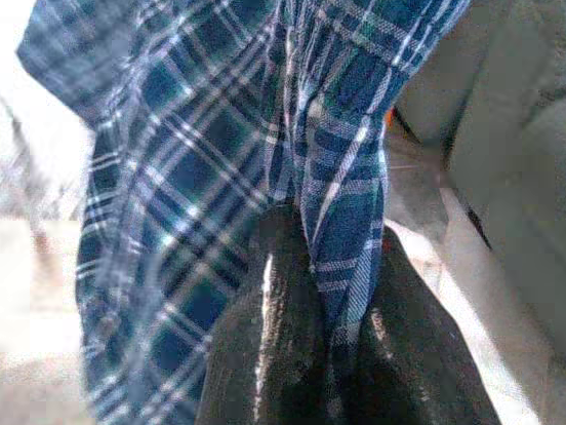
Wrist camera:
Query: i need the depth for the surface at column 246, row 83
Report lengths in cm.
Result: approx. 11.6 cm
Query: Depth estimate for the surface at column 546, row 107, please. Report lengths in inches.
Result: approx. 25.3 in
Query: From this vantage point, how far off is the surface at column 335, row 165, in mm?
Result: approx. 64 mm
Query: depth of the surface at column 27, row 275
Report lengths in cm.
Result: approx. 86.6 cm
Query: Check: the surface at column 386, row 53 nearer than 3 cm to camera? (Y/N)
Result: N
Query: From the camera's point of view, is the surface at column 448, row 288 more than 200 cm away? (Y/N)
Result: N
